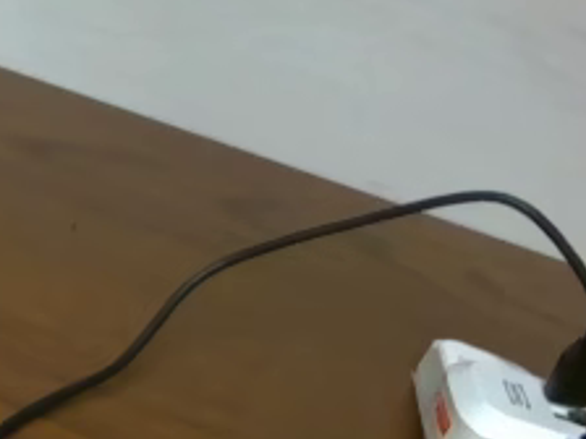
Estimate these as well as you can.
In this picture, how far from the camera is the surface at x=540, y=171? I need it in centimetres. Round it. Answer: About 64 centimetres
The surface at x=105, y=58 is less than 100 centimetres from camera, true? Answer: Yes
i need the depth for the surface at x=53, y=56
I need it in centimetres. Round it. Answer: About 60 centimetres
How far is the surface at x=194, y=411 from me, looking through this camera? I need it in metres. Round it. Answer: About 0.36 metres
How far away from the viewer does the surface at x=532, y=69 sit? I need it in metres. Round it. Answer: About 0.61 metres
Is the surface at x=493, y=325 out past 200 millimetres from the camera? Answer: Yes
